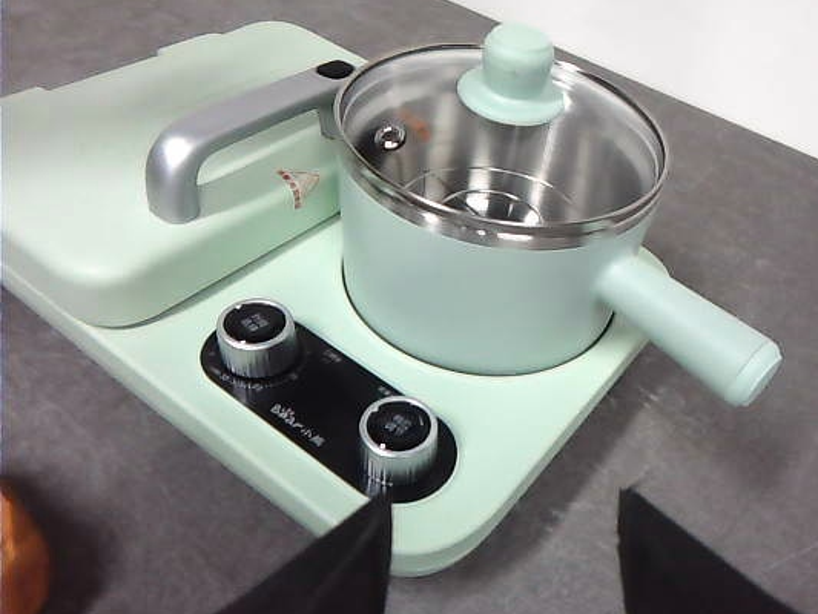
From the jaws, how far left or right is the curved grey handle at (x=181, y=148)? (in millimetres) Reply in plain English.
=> The left/right gap between the gripper fingers and the curved grey handle at (x=181, y=148) measures 147 millimetres to the left.
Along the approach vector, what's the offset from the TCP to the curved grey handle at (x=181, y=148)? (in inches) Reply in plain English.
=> In the pointing direction, the distance still to close between the jaws and the curved grey handle at (x=181, y=148) is 8.8 inches.
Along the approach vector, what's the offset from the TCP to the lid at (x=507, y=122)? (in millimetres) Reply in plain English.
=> Looking down the gripper's axis, the fingertips are behind the lid at (x=507, y=122) by 214 millimetres.
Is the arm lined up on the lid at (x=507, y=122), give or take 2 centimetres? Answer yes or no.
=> no
